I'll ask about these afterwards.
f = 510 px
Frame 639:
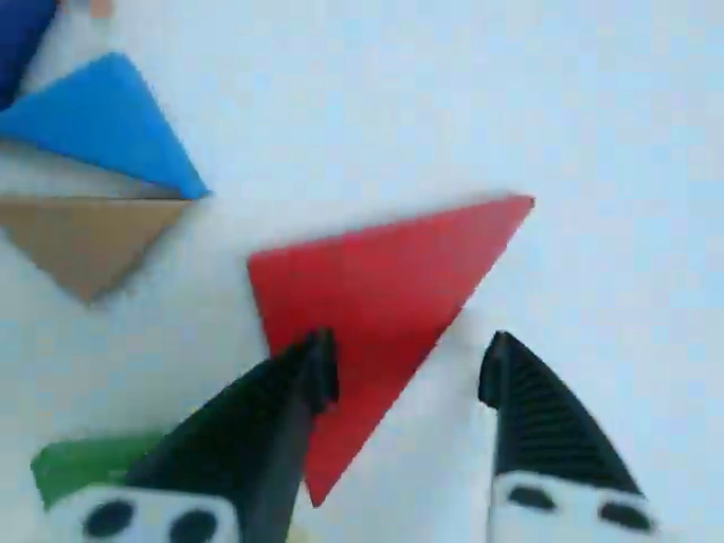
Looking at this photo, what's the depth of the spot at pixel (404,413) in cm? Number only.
13.4
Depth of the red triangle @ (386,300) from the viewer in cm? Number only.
12.5
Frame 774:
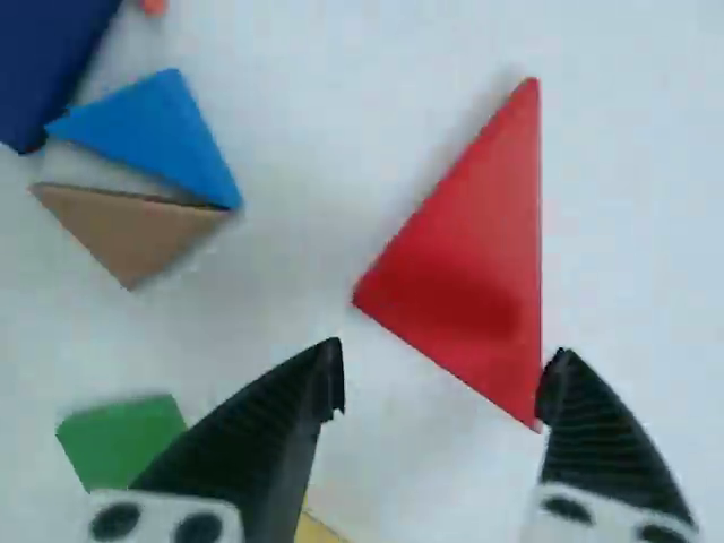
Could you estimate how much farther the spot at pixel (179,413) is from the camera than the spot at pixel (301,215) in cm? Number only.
2.5
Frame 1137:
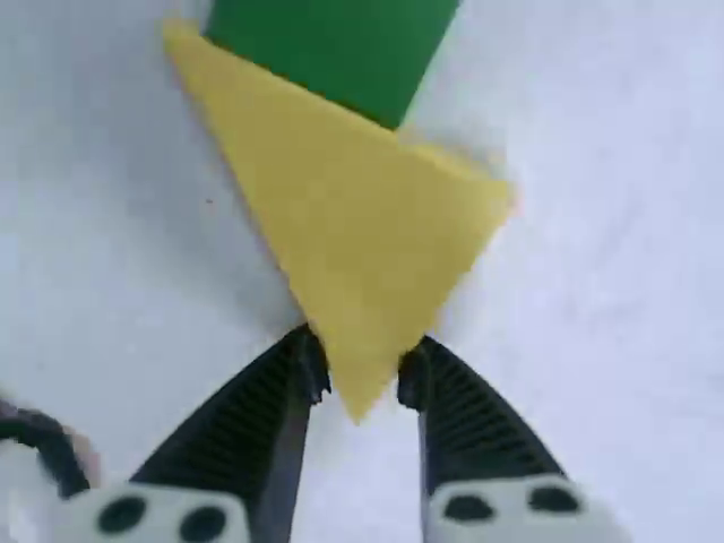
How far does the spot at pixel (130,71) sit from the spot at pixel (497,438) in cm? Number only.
9.9
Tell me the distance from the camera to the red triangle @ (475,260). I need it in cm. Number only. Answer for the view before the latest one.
13.7
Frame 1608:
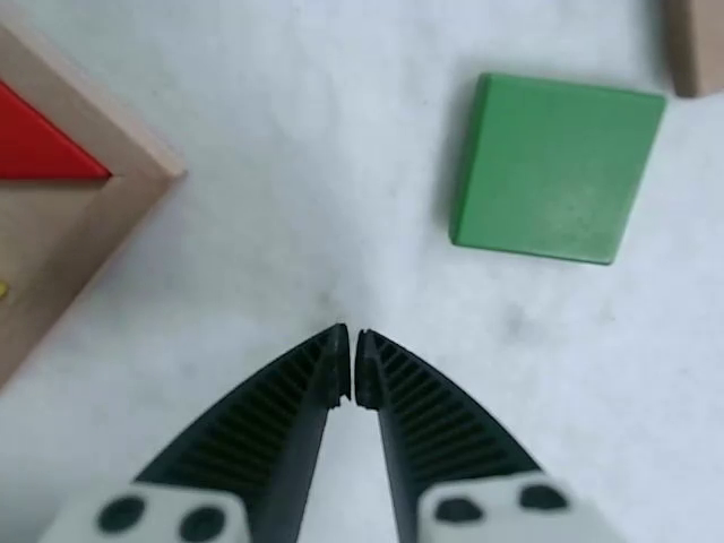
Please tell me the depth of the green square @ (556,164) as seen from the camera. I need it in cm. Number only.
10.1
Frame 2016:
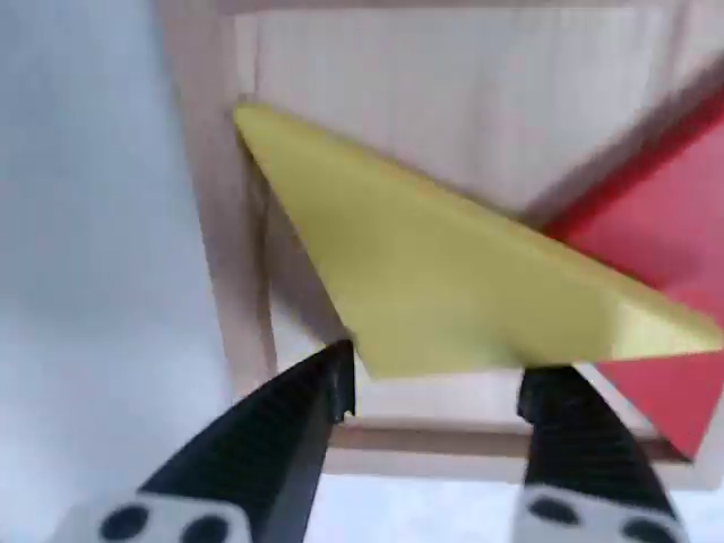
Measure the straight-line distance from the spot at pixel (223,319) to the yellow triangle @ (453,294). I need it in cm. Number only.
6.0
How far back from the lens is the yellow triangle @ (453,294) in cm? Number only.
12.2
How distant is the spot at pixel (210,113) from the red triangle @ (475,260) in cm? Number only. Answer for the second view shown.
7.7
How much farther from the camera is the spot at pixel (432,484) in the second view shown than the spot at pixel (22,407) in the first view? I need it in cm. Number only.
4.3
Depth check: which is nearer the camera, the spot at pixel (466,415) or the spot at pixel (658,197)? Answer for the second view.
spot at pixel (658,197)
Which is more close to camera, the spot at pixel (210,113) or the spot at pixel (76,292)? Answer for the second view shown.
spot at pixel (210,113)
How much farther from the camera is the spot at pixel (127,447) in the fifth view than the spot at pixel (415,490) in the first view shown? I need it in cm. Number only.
3.2
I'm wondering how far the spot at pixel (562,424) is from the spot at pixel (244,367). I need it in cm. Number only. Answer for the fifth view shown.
8.5
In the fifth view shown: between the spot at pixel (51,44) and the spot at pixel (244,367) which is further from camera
spot at pixel (244,367)
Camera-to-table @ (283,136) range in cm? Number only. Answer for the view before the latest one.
10.9
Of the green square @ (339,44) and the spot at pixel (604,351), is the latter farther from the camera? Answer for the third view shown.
yes
